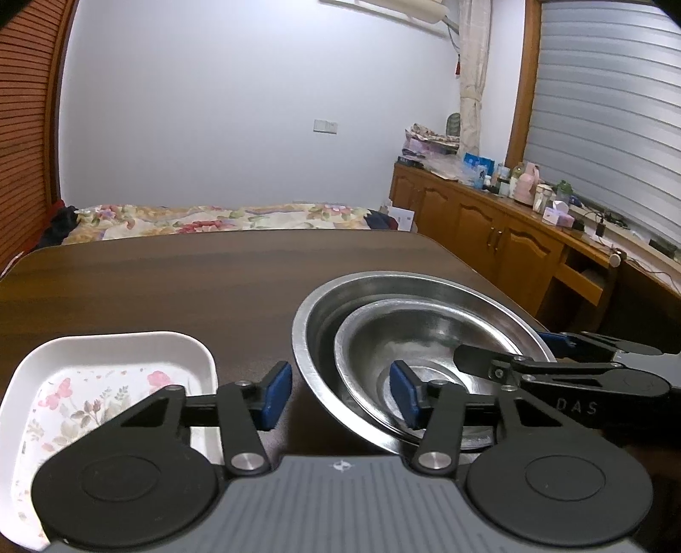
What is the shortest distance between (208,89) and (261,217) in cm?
112.3

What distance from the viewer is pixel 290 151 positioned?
6.607 ft

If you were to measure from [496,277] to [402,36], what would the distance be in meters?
1.903

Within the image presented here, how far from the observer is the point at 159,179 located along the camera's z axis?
1774 mm

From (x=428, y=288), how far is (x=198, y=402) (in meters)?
0.187

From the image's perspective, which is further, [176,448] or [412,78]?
[412,78]

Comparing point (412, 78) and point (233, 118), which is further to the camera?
point (412, 78)

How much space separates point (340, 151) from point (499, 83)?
1.283 m

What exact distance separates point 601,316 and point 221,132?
85.66 inches

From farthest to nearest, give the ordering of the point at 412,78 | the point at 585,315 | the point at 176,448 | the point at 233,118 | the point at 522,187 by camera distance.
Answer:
the point at 412,78 → the point at 233,118 → the point at 522,187 → the point at 585,315 → the point at 176,448

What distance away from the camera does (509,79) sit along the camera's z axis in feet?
5.066

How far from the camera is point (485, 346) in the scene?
8.60 inches

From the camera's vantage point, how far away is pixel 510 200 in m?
1.544

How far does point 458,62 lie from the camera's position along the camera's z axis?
1.940 meters

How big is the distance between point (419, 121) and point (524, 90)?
90.9 centimetres

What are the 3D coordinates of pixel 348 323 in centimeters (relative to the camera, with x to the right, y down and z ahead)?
(0.3, 1.6, 19.5)

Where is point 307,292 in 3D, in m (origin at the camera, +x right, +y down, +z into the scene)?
(-0.037, -0.004, 0.325)

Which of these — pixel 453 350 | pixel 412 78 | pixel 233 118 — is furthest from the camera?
pixel 412 78

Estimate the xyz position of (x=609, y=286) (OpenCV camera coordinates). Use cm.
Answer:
(60.7, -2.4, 53.5)

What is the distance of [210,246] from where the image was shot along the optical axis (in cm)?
38.8

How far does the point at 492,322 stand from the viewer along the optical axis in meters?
0.223

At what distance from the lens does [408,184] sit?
2.165 m
